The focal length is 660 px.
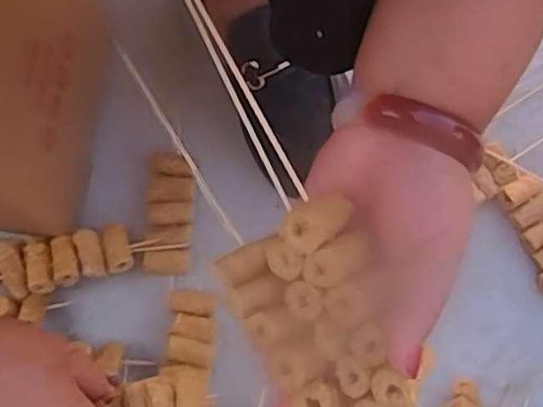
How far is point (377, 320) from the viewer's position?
274 mm

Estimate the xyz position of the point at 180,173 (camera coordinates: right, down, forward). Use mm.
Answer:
(-75, -23, 572)

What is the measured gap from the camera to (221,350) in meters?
0.521

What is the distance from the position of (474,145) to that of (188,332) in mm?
296

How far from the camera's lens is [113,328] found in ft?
1.734

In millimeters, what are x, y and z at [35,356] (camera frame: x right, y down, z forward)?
(-126, 83, 357)

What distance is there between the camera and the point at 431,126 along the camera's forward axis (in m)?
0.290

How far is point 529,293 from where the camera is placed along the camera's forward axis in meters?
0.528

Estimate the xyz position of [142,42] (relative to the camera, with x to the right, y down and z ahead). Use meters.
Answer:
(-0.115, -0.143, 0.628)

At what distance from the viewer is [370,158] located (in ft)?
0.969

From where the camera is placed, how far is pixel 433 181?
0.283 m

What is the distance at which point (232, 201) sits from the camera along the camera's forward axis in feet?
1.920

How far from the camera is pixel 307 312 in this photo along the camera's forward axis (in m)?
0.289
